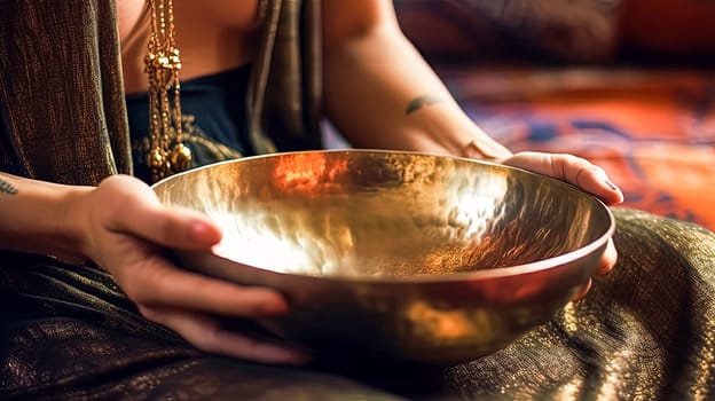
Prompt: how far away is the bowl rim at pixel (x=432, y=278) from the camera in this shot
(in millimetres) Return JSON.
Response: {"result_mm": 790}

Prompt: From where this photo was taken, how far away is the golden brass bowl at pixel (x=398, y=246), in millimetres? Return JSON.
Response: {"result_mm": 1068}

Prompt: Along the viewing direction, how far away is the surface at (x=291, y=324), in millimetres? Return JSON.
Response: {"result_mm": 828}

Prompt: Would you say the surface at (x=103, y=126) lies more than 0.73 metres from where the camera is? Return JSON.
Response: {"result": true}

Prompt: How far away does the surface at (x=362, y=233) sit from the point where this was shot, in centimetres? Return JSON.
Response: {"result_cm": 107.9}

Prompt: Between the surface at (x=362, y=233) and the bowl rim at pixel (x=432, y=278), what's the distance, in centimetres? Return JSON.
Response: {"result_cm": 29.2}

